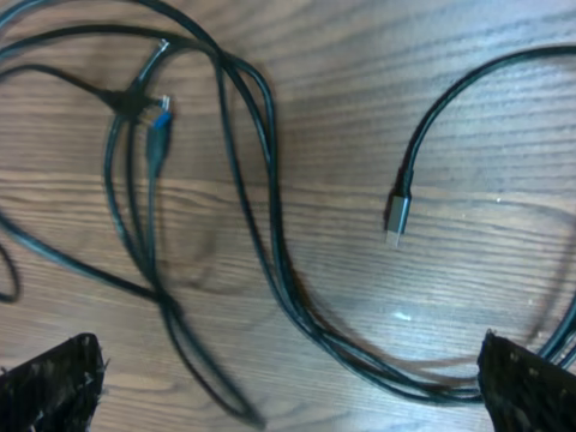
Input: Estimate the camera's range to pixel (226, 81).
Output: 227 mm
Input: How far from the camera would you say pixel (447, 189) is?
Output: 216 mm
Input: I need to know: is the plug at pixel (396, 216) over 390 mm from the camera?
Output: no
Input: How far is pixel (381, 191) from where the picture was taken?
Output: 225 mm
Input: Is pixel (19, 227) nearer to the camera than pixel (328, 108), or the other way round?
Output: pixel (328, 108)
